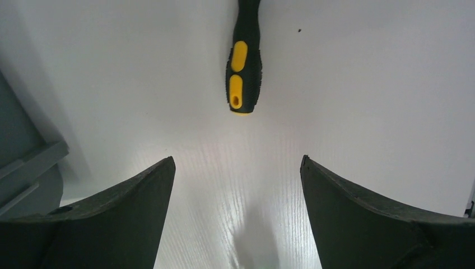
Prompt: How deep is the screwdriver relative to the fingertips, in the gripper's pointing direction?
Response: That'd be 0.082 m.

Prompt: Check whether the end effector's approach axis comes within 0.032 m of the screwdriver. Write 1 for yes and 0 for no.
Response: 1

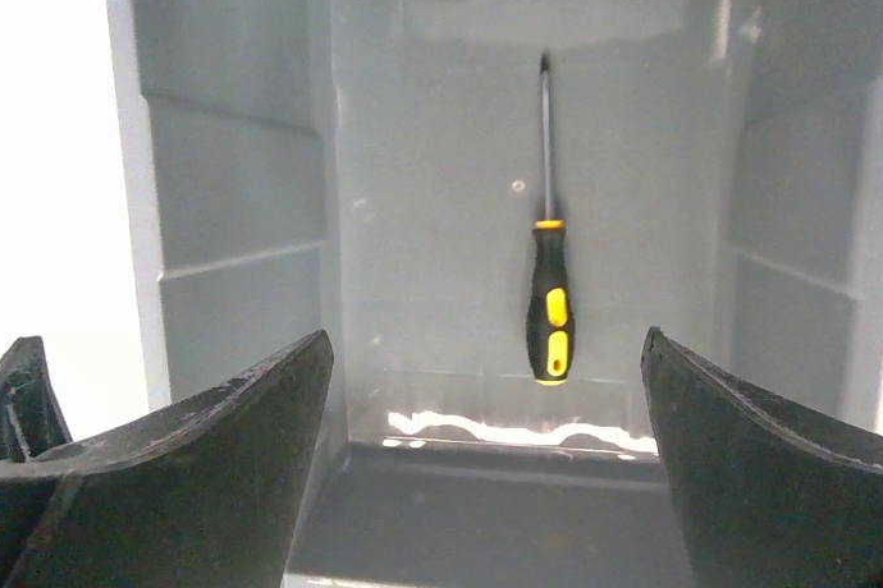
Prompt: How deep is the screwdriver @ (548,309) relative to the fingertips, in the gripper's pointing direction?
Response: That'd be 0.116 m.

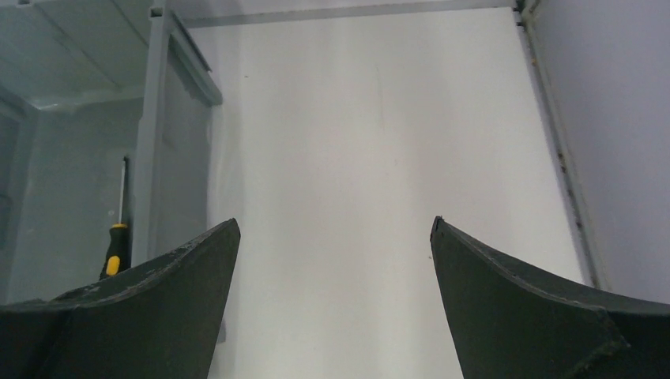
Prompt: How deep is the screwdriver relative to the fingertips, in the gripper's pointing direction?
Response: That'd be 0.111 m.

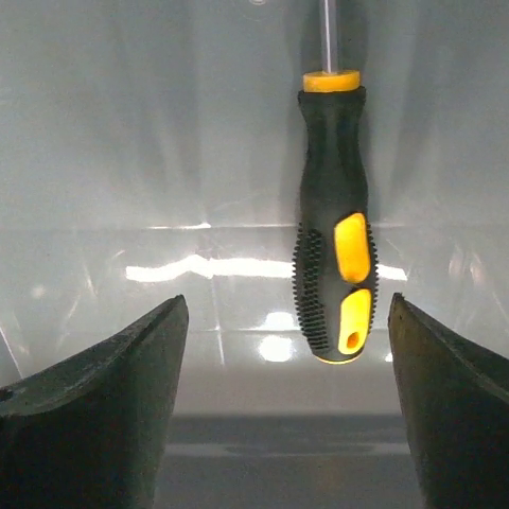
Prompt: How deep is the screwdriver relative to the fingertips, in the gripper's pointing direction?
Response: That'd be 0.008 m.

